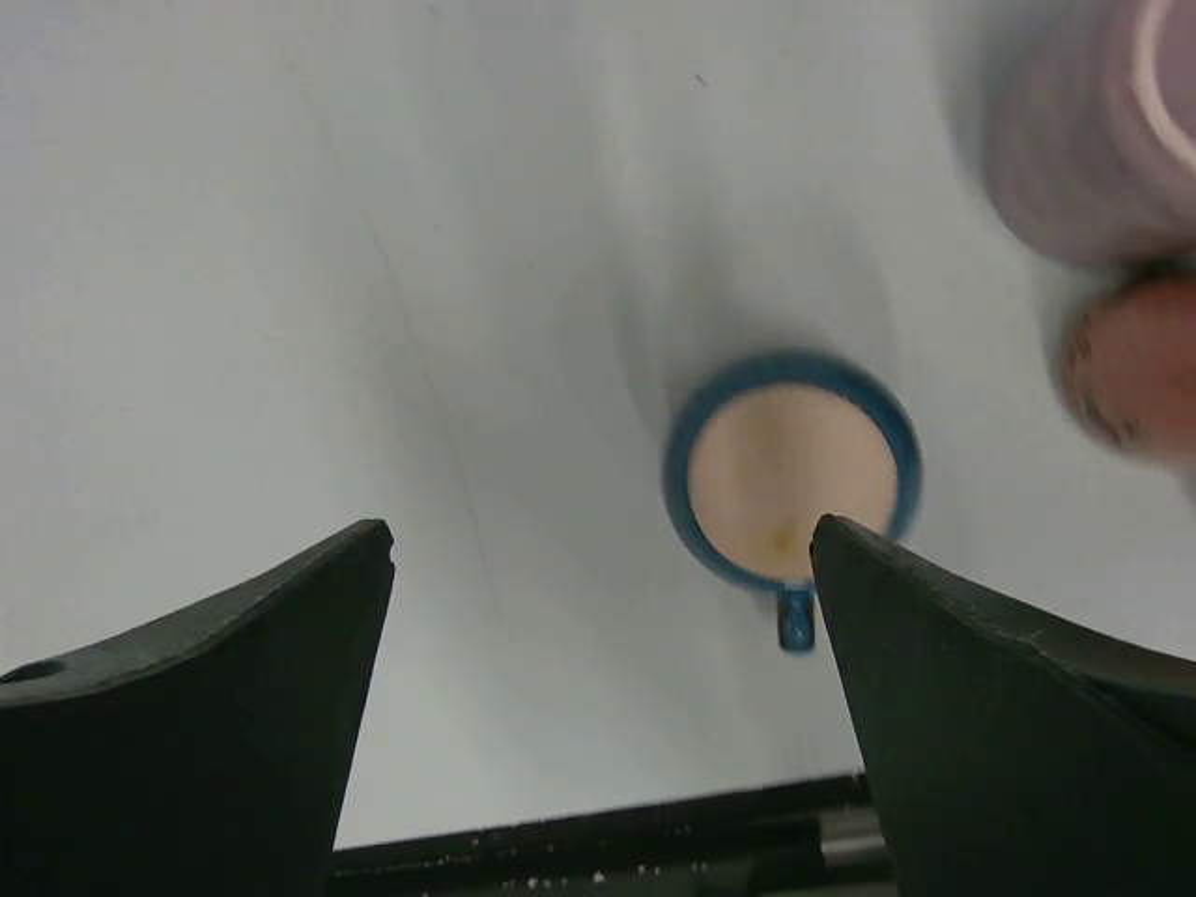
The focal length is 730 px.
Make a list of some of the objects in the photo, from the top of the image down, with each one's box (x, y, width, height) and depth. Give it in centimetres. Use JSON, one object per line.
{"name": "pink cup", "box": [985, 0, 211, 265], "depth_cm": 19.1}
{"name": "reddish-brown round object", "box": [1063, 275, 133, 190], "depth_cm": 22.2}
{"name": "blue round hand mirror", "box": [663, 351, 258, 301], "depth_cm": 22.3}

